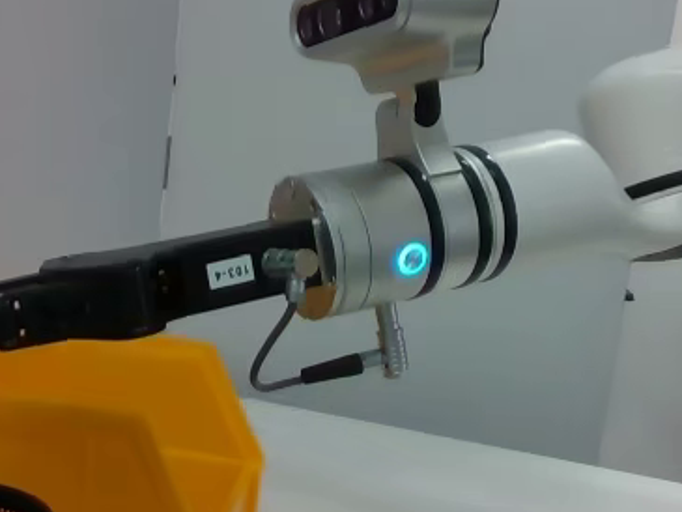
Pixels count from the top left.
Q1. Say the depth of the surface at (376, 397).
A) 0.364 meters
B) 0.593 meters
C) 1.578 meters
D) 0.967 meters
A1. D)

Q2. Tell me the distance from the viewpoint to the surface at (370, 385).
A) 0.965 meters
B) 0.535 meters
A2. A)

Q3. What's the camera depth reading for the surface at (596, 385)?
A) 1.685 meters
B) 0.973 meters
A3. B)

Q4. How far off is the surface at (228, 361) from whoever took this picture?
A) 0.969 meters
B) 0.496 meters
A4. A)

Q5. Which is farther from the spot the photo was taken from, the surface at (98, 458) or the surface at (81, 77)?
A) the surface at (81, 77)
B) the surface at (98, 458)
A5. A)

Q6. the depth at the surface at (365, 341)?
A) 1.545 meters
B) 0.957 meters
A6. B)

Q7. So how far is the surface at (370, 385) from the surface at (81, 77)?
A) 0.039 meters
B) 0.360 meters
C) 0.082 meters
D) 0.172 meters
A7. B)

